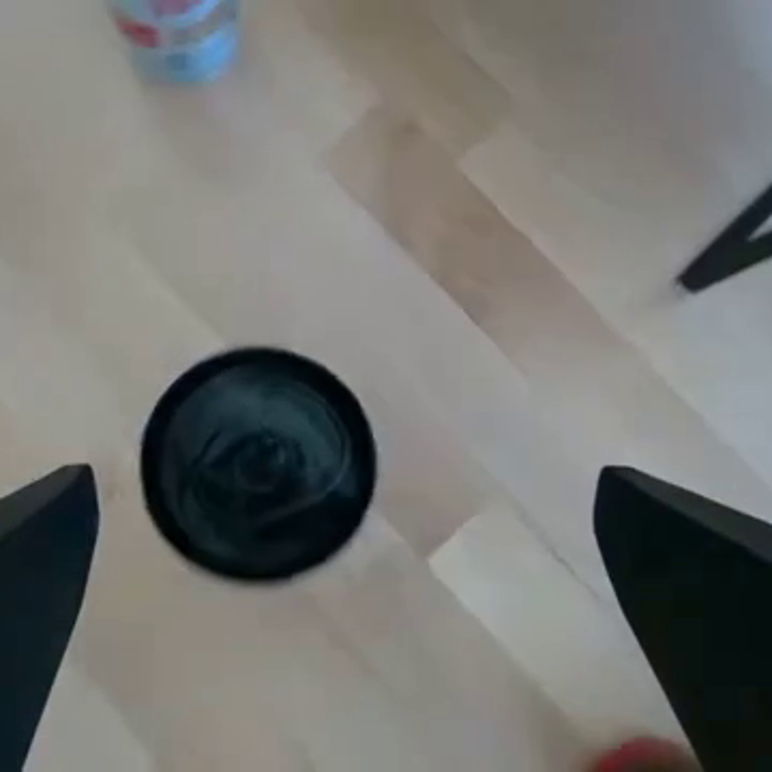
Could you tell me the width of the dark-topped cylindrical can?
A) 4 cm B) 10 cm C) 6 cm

B

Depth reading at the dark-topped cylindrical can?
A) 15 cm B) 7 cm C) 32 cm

C

